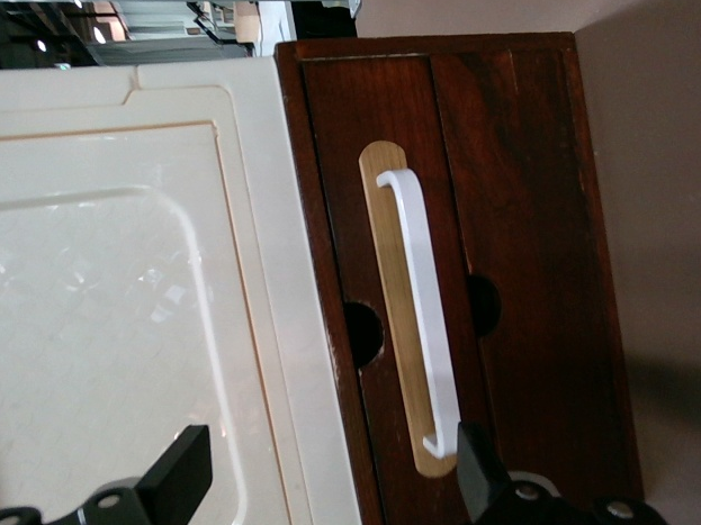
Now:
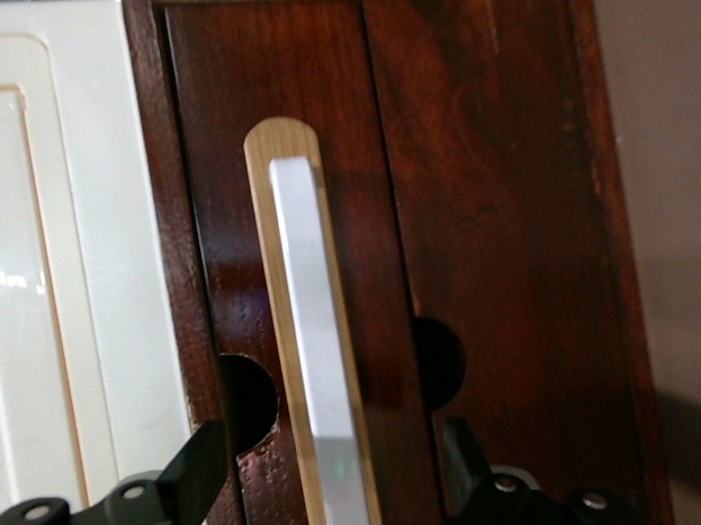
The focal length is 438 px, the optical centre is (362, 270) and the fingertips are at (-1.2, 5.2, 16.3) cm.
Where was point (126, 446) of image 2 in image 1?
[288, 363]
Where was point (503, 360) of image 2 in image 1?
[524, 304]
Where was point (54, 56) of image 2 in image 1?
[234, 100]
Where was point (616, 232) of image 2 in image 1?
[594, 216]
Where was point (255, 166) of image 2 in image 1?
[367, 175]
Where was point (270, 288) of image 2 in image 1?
[379, 256]
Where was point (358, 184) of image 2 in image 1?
[430, 186]
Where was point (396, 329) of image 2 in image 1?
[456, 284]
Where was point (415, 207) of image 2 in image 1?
[467, 201]
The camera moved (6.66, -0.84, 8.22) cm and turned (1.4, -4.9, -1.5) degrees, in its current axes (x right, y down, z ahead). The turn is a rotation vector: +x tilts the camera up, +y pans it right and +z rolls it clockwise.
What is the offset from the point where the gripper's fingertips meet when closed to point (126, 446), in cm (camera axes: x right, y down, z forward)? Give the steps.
Match in image 1: (288, 363)
Lens distortion: small
Without the rotation = (288, 363) rotated by (-1.4, 4.9, 1.5) degrees = (323, 372)
Disparity in x = 323 - 126 = 197 px
Pixels from centre = 323 - 362 = -39 px
Depth = (focal length × move right - pixels from centre × move ahead) / disparity = (438 × 6.66 - (-39) × 8.22) / 197 = (2917.08 - (-320.58)) / 197 = 3237.66 / 197 = 16.4 cm
Right of the camera = (x - centre x) × depth / focal length = (126 - 362) × 16.4 / 438 = -8.8 cm
Down from the camera = (y - centre y) × depth / focal length = (446 - 270) × 16.4 / 438 = 6.6 cm
Offset = (right, down, depth) - fingertips = (-8.8, 6.6, 16.4) - (-1.2, 5.2, 16.3) = (-7.6, 1.4, 0.1) cm
If I closed now, would that point be between the fingertips? no
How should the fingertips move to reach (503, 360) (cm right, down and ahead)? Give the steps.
Match in image 1: (524, 304)
Lens distortion: small
Without the rotation = (524, 304) rotated by (-1.4, 4.9, 1.5) degrees = (567, 321)
Disparity in x = 567 - 503 = 64 px
Pixels from centre = 567 - 362 = 205 px
Depth = (focal length × move right - pixels from centre × move ahead) / disparity = (438 × 6.66 - 205 × 8.22) / 64 = (2917.08 - 1685.1) / 64 = 1231.98 / 64 = 19.2 cm
Right of the camera = (x - centre x) × depth / focal length = (503 - 362) × 19.2 / 438 = 6.2 cm
Down from the camera = (y - centre y) × depth / focal length = (360 - 270) × 19.2 / 438 = 3.9 cm
Offset = (right, down, depth) - fingertips = (6.2, 3.9, 19.2) - (-1.2, 5.2, 16.3) = (7.4, -1.3, 2.9) cm
If I closed now, would that point be between the fingertips? no
